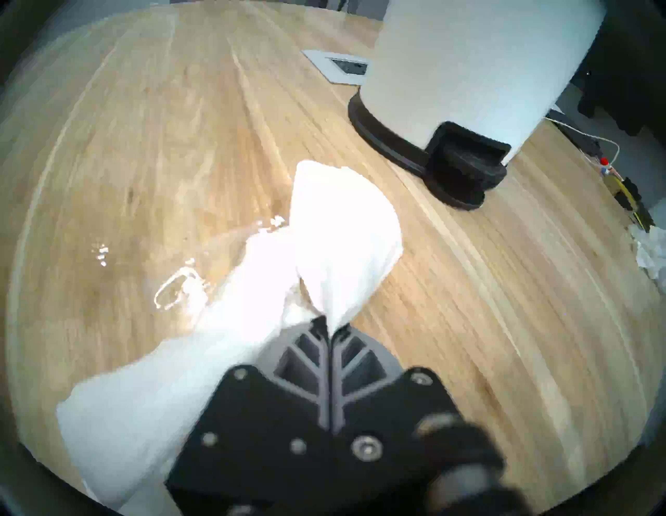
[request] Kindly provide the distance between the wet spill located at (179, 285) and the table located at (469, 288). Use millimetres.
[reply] 167 mm
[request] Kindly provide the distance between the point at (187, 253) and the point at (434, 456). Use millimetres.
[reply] 130 mm
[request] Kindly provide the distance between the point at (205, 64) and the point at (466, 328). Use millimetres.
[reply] 358 mm
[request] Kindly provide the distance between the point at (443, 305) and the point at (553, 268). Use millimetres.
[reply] 138 mm
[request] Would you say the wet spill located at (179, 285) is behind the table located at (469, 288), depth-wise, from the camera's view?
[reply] No
